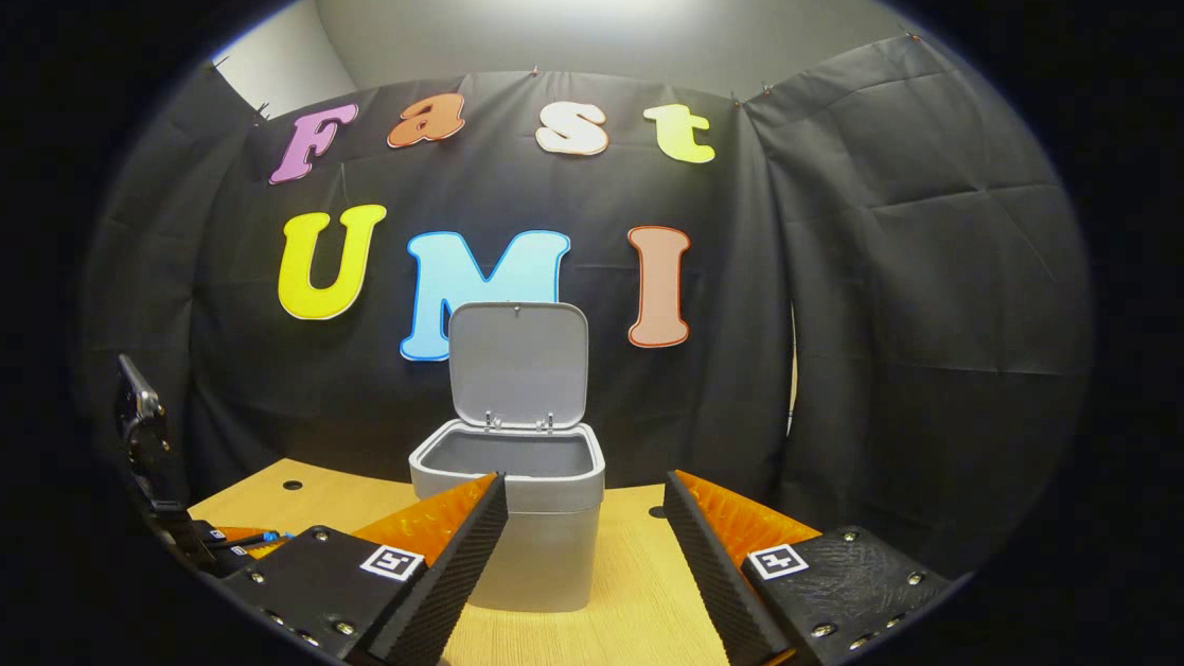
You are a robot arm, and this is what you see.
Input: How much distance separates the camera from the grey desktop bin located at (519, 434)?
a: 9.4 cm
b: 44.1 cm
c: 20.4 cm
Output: b
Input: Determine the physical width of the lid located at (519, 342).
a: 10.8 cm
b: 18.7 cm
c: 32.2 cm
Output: b
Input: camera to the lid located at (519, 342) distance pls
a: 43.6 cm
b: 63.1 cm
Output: a
